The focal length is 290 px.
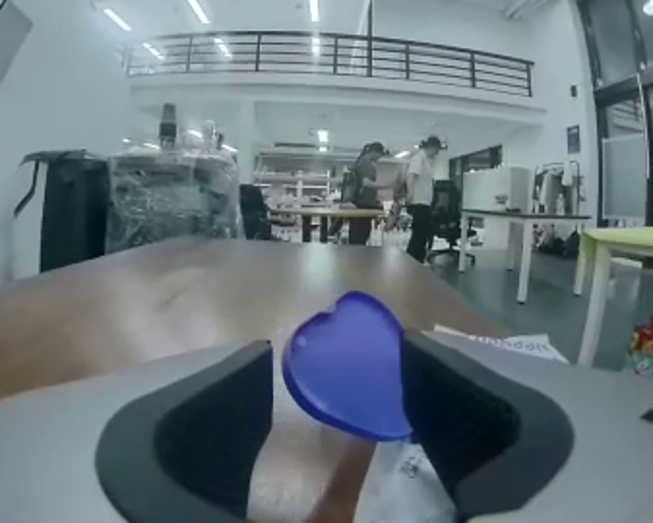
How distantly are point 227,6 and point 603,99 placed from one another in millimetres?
7404

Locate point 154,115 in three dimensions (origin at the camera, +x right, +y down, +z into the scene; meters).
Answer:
(-3.060, -2.409, 4.260)

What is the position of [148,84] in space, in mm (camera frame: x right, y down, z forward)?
(-2883, -2651, 3663)

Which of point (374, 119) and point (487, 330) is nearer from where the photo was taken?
point (487, 330)

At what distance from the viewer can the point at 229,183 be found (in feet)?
4.38

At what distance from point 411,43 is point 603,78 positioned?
3.31m

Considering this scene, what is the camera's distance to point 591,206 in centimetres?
351.2

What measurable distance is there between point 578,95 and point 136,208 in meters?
5.70

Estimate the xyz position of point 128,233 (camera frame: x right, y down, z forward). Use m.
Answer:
(-0.846, -0.089, 1.131)

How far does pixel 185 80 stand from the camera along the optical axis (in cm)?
367.9

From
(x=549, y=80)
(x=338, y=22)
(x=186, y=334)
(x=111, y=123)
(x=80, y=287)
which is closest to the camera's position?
(x=186, y=334)

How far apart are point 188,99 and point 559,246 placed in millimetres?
6259

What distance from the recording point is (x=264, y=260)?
57.6 centimetres

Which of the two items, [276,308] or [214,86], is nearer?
[276,308]

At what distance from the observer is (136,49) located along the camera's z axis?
393.7 cm

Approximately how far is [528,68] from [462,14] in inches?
65.03

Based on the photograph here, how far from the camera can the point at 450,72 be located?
4.10m

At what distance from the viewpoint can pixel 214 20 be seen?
496.8 centimetres

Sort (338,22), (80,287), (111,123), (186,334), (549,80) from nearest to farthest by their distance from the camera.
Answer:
(186,334), (80,287), (111,123), (549,80), (338,22)

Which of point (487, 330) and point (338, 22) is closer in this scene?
point (487, 330)

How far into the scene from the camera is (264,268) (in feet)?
1.72

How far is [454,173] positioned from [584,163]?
3682 millimetres

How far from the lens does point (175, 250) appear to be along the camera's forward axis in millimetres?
589
